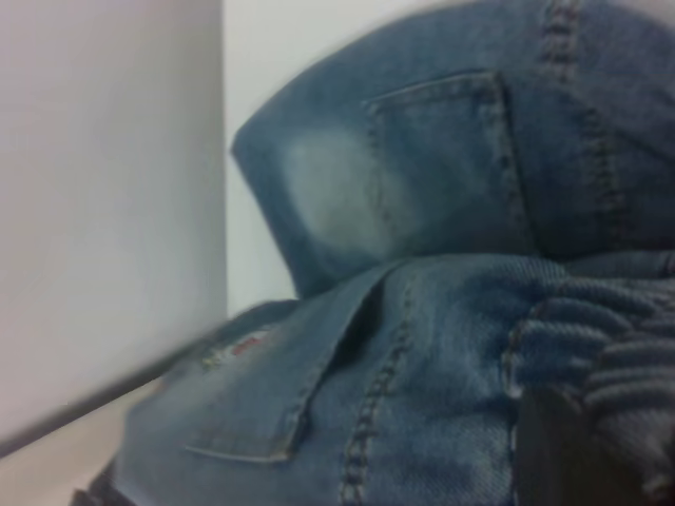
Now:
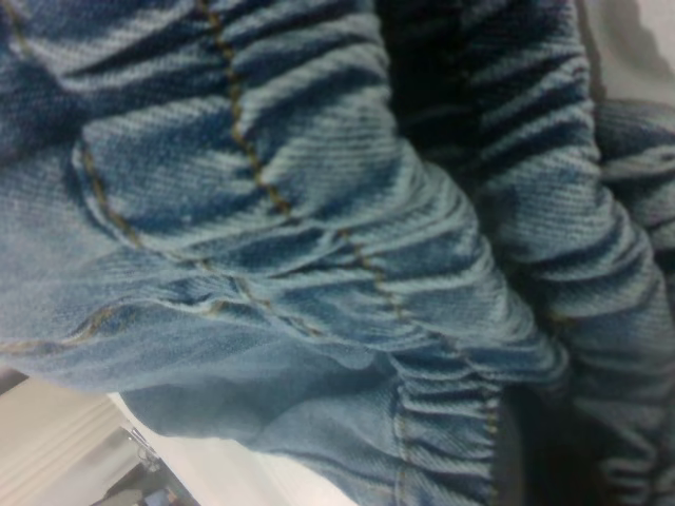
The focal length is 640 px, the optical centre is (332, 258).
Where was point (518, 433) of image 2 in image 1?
on the gripper
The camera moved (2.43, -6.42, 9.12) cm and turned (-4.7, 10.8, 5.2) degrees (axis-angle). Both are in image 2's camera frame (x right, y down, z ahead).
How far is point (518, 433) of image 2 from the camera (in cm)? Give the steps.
Same point in image 1: it moves with the camera, so can't triangulate
Depth by eye ≈ 10.6 cm
